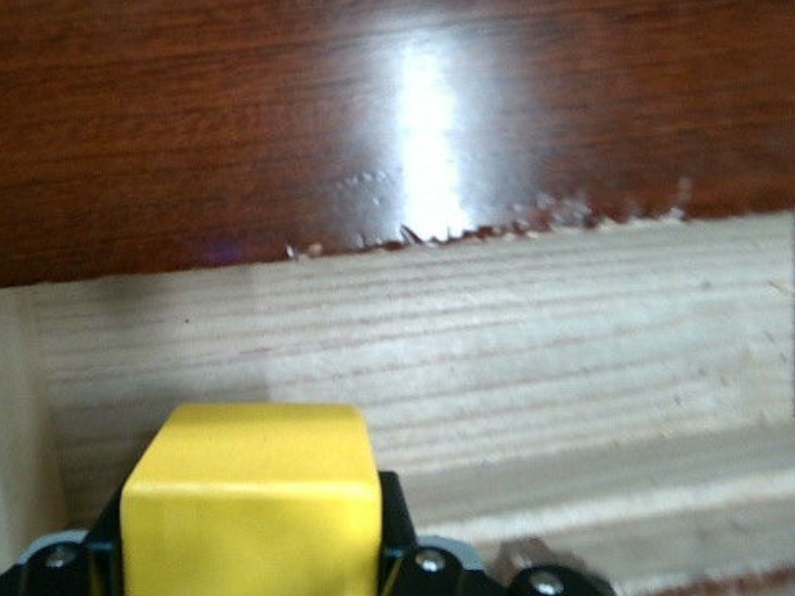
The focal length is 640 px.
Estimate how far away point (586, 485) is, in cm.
22.6
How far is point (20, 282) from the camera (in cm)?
14.0
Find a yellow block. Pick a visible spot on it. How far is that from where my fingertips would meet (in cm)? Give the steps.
Where the fingertips would meet: at (267, 505), depth ≈ 16.4 cm
Yellow block: at (251, 500), depth ≈ 11.9 cm
Forward = object depth - fingertip depth = 11.9 - 16.4 = -4.5 cm
Right of the fingertips ≈ 0.0 cm
Down from the fingertips ≈ -1.7 cm
Straight-line distance = √(forward² + right² + down²) = √((-4.5)² + 0.0² + (-1.7)²) = 4.8 cm
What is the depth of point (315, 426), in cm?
15.3
